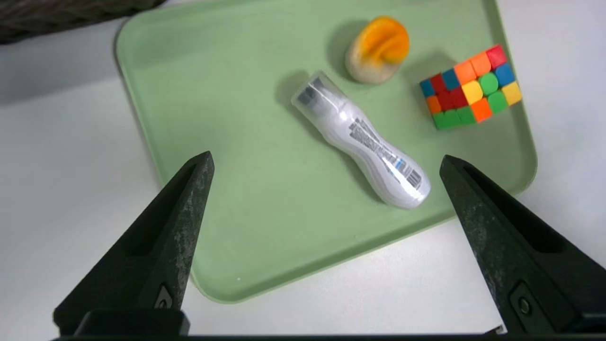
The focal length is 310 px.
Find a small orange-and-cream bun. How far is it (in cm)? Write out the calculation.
Pixel: (378, 49)
Endpoints: (357, 80), (399, 22)
Size in pixels = √((399 − 357)² + (80 − 22)²) = 72 px
Real size ≈ 6.2 cm
Depth = focal length × real size / size in pixels = 310 × 6.2 / 72 = 26.7 cm
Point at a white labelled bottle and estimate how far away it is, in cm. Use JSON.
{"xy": [362, 137], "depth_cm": 26.8}
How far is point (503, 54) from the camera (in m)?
0.276
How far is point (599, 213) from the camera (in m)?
0.369
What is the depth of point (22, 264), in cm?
25.4
